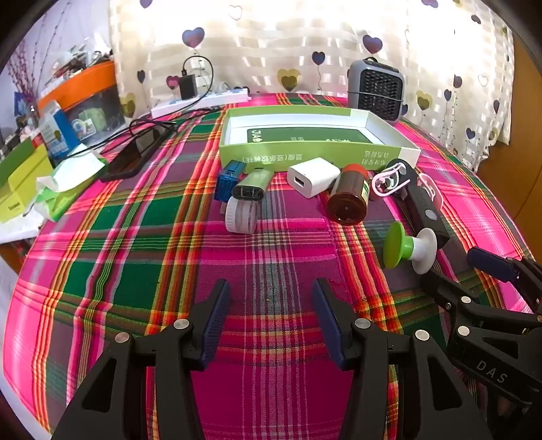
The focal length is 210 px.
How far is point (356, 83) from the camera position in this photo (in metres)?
0.293

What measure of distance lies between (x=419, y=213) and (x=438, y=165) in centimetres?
20.0

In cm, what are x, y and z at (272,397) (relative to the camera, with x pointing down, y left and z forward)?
(8.6, -0.1, 8.2)

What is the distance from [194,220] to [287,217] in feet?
0.254

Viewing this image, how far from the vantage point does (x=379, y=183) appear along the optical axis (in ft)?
0.572

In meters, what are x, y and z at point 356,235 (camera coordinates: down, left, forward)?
(0.004, -0.067, 0.155)

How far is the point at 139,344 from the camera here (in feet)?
0.203

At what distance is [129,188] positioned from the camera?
206 mm

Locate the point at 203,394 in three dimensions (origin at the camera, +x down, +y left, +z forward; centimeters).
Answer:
(8.8, 3.5, 8.1)

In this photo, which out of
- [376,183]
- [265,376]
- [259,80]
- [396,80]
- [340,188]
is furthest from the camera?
[259,80]

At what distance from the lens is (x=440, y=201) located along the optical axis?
0.171m

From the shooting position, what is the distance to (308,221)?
0.166 meters

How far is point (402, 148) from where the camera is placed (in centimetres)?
19.8

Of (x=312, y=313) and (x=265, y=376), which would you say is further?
(x=312, y=313)

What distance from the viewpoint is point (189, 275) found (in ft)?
0.433

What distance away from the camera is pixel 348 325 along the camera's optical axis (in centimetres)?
7.5

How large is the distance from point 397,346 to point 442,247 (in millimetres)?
137

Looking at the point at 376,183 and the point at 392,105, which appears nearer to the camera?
the point at 376,183

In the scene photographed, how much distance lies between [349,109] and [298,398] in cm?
38.0

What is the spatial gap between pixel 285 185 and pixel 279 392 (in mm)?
170

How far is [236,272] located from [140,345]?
8.0 cm

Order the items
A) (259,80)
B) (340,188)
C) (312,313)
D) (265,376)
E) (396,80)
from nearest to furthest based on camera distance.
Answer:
(265,376) → (312,313) → (340,188) → (396,80) → (259,80)

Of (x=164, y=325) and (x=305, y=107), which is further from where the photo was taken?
(x=305, y=107)
